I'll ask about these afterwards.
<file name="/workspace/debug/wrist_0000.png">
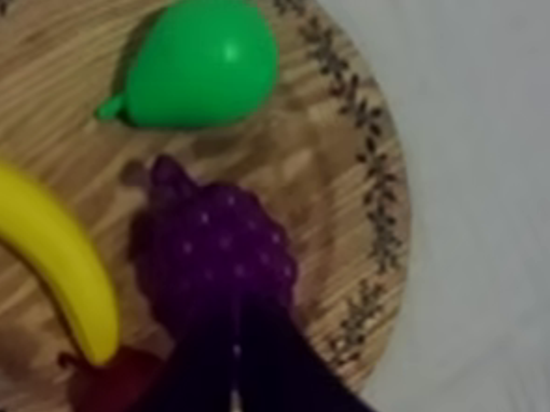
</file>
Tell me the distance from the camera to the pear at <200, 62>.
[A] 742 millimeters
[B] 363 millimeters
[B] 363 millimeters
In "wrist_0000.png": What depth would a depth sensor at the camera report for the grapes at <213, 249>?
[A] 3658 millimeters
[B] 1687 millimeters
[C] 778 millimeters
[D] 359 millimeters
[D] 359 millimeters
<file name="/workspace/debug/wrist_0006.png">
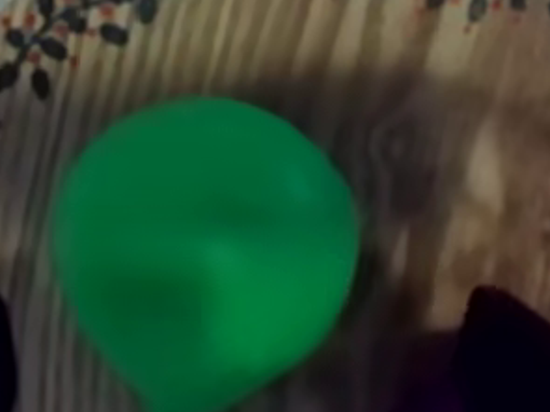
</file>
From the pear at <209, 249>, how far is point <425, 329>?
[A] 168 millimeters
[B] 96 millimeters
[B] 96 millimeters
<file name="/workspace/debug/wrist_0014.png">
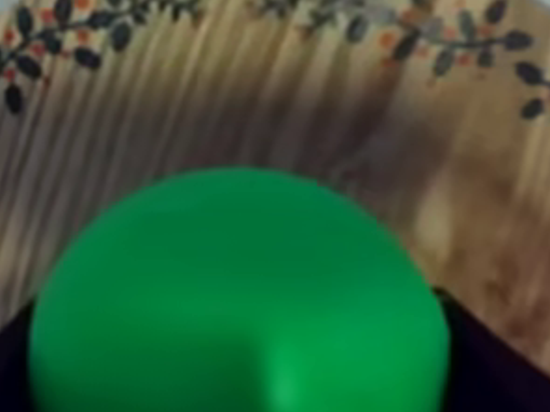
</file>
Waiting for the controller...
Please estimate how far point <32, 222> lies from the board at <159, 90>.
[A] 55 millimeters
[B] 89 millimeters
[A] 55 millimeters
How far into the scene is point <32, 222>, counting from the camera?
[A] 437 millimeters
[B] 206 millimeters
[B] 206 millimeters
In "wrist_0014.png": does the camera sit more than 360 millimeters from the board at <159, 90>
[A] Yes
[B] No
[B] No
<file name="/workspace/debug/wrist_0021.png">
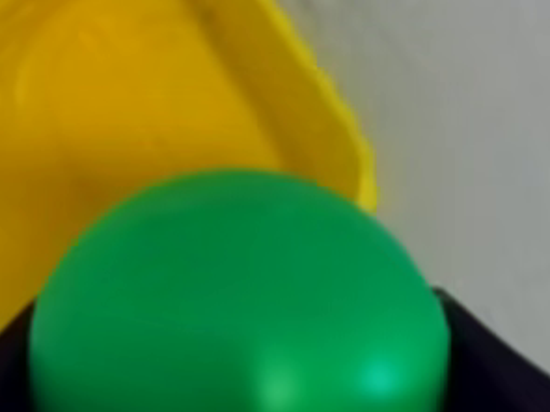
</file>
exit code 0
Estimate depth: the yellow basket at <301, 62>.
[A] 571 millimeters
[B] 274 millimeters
[B] 274 millimeters
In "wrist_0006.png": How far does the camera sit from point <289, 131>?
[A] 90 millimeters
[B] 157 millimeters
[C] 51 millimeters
[B] 157 millimeters
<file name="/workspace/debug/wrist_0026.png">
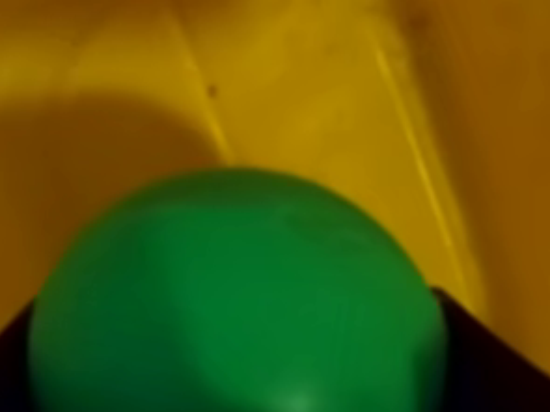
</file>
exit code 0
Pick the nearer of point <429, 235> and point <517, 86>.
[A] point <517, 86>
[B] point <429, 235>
[A] point <517, 86>
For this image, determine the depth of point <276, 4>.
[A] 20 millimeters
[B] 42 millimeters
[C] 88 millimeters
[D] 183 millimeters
[D] 183 millimeters
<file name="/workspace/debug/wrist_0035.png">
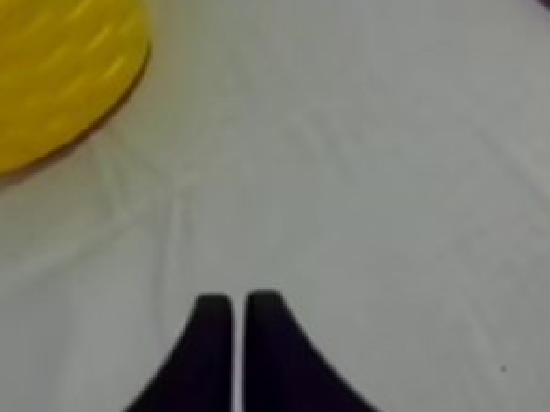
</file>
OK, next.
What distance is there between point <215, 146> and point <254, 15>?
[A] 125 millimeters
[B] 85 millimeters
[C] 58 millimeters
[B] 85 millimeters
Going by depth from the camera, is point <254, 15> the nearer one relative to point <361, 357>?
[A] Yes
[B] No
[B] No
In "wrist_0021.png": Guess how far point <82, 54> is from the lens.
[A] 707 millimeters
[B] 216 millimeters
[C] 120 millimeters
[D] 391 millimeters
[D] 391 millimeters
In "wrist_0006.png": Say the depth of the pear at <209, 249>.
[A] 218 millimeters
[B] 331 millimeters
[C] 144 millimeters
[C] 144 millimeters
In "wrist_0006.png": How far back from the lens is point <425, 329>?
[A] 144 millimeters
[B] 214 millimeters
[B] 214 millimeters
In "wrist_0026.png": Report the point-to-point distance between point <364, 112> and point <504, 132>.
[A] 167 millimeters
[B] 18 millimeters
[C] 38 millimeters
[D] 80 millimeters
[C] 38 millimeters
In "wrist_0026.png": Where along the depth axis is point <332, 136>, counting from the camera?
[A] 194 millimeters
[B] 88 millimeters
[A] 194 millimeters
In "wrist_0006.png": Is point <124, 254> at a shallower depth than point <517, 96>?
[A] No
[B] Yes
[B] Yes
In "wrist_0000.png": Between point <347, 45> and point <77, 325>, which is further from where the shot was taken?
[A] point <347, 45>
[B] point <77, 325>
[A] point <347, 45>
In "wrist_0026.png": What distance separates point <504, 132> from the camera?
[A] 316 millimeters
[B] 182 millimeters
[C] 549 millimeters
[B] 182 millimeters
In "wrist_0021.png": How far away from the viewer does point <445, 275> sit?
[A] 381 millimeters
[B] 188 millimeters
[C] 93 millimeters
[A] 381 millimeters
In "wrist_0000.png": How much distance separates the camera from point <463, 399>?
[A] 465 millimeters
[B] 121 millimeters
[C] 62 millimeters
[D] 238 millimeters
[A] 465 millimeters
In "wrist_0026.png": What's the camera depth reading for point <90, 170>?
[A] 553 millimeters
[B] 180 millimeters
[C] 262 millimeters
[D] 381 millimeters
[B] 180 millimeters
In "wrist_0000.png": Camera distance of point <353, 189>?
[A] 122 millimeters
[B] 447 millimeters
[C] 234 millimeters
[B] 447 millimeters
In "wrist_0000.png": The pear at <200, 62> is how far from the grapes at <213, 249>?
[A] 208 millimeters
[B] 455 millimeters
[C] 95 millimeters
[C] 95 millimeters
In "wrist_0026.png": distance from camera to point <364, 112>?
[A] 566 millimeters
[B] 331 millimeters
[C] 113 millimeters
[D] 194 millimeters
[D] 194 millimeters
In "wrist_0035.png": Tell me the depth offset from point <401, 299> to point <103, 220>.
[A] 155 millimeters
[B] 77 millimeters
[B] 77 millimeters
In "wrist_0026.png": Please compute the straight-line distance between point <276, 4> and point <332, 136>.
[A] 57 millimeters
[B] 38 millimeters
[B] 38 millimeters
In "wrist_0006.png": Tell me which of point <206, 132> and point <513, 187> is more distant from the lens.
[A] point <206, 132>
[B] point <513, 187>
[B] point <513, 187>
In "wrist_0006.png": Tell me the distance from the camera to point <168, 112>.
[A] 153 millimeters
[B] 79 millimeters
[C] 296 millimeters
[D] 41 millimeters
[A] 153 millimeters
